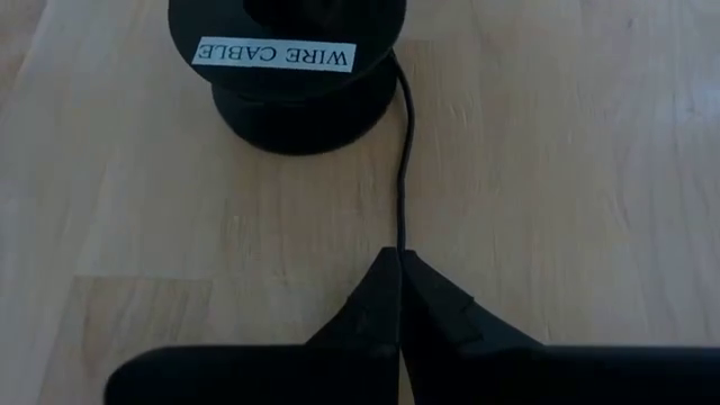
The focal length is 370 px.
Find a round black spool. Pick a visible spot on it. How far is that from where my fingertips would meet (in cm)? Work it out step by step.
Where the fingertips would meet: pixel (399, 267), depth ≈ 10.9 cm
Round black spool: pixel (326, 122), depth ≈ 11.1 cm
Ahead = object depth - fingertip depth = 11.1 - 10.9 = 0.2 cm
Right of the fingertips ≈ -2.2 cm
Down from the fingertips ≈ -4.4 cm
Straight-line distance = √(ahead² + right² + down²) = √(0.2² + (-2.2)² + (-4.4)²) = 4.9 cm
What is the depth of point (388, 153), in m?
0.110
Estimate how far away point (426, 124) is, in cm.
11.3
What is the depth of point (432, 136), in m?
0.111
